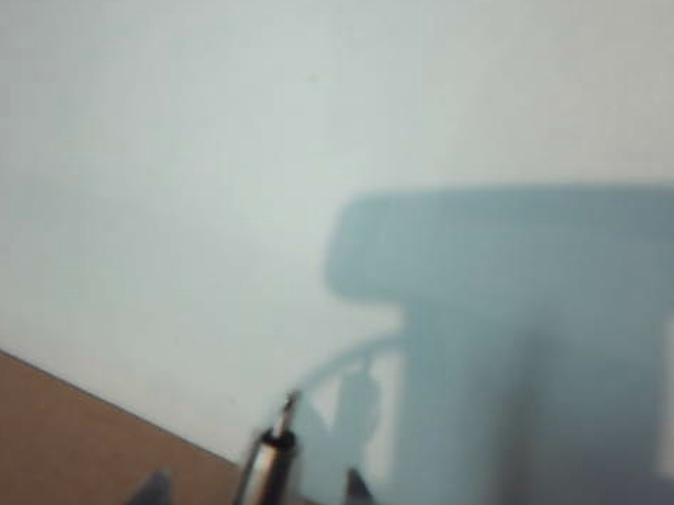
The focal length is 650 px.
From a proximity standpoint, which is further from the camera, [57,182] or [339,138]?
[57,182]

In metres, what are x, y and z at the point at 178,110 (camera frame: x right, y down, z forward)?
(-0.043, -0.038, 0.174)

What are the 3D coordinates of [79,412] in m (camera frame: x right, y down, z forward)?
(-0.075, 0.047, 0.189)

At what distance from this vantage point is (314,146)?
6.20 inches

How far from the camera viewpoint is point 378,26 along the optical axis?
5.76 inches

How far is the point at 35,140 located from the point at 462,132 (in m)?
0.13

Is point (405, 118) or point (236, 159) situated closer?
point (405, 118)

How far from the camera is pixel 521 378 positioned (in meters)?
0.14

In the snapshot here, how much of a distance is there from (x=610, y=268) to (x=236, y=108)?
0.315 feet

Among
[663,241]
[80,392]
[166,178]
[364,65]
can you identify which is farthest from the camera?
[80,392]

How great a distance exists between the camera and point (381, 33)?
146mm

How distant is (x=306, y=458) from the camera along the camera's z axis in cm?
17.1

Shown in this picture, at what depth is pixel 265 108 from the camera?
162mm

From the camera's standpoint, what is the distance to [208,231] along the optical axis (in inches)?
6.88

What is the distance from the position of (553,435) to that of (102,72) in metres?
0.15

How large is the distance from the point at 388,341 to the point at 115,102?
0.337 feet

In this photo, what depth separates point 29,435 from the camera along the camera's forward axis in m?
0.17
